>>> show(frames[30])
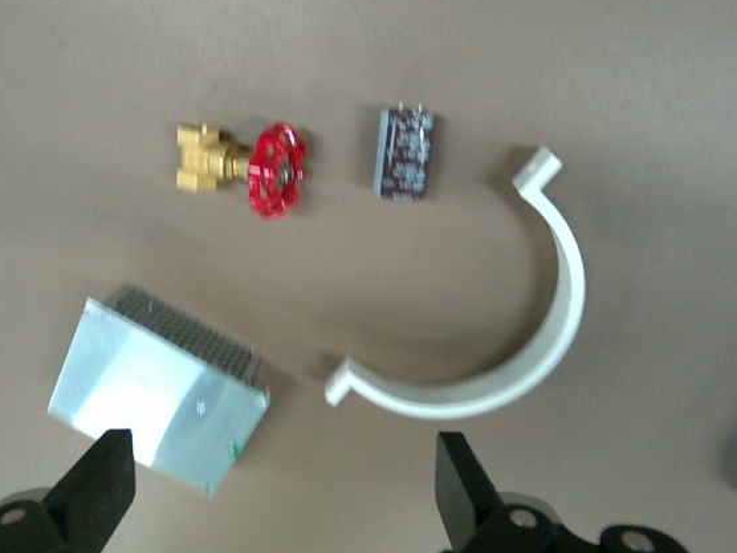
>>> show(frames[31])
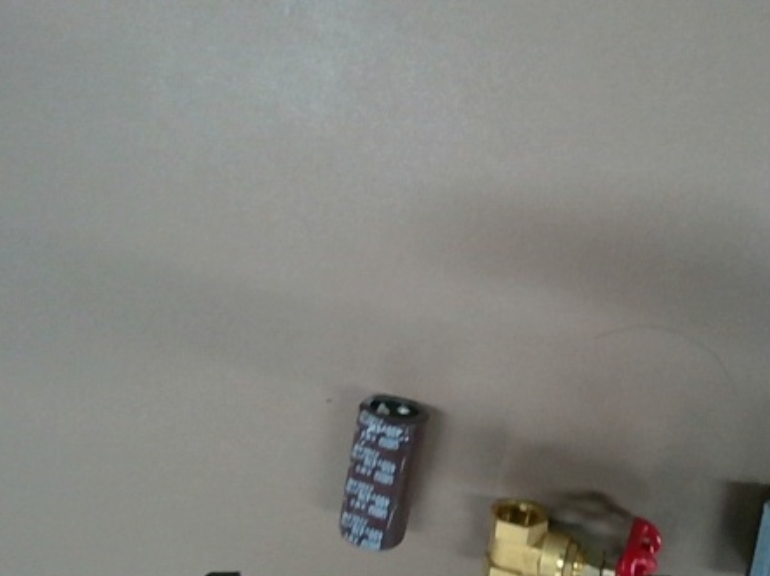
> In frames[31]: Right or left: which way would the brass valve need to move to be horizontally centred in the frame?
Left.
